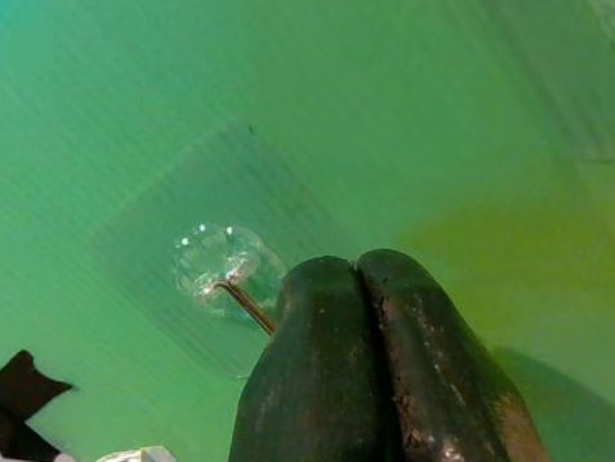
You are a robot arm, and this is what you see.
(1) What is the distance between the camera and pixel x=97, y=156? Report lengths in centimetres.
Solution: Roughly 12.0 cm.
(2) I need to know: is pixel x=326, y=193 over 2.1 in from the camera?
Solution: Yes
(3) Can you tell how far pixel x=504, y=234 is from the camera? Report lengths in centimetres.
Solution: I'd say 11.8 cm.
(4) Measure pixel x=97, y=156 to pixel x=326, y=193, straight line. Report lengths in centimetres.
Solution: Roughly 5.1 cm in a straight line.
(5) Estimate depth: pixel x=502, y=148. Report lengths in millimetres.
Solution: That's 109 mm.
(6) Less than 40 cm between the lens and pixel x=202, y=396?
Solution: Yes
